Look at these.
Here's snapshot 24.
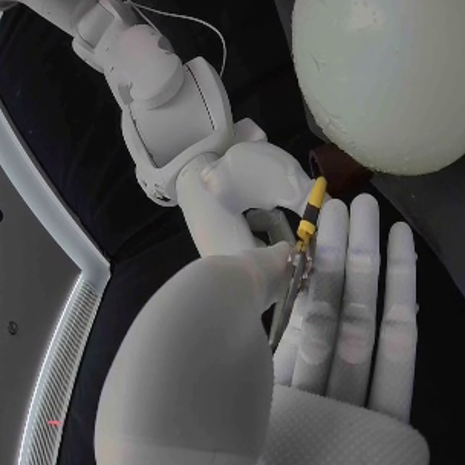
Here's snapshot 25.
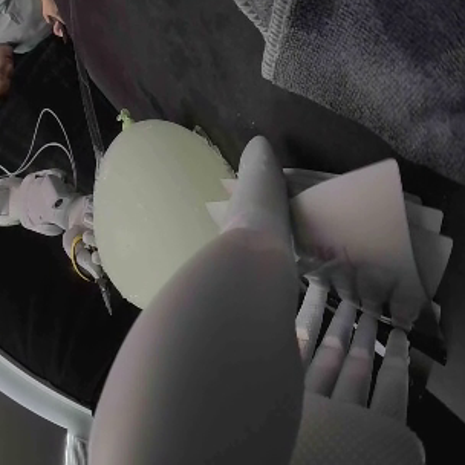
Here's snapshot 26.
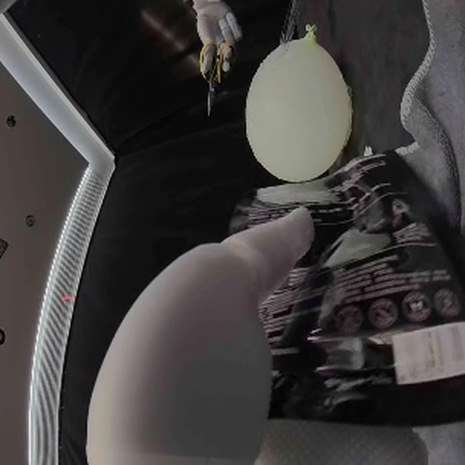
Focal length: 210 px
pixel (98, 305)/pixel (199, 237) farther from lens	Pixel (98, 305).
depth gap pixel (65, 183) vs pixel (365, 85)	107.0 cm.
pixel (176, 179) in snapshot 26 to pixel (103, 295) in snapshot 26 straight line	70.4 cm.
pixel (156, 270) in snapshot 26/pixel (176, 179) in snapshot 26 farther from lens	Pixel (176, 179) in snapshot 26.
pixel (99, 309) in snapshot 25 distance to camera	116.8 cm.
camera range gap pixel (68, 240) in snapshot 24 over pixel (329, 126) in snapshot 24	106.7 cm.
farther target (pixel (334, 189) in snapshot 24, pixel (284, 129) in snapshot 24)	Pixel (284, 129) in snapshot 24.
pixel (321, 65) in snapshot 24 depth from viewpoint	11.4 cm.
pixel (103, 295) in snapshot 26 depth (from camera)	109.4 cm.
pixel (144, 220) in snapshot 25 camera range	18.3 cm.
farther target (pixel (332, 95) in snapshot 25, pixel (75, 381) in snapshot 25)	Pixel (75, 381) in snapshot 25.
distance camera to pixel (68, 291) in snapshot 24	113.3 cm.
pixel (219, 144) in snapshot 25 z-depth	23.7 cm.
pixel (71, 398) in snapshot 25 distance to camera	110.8 cm.
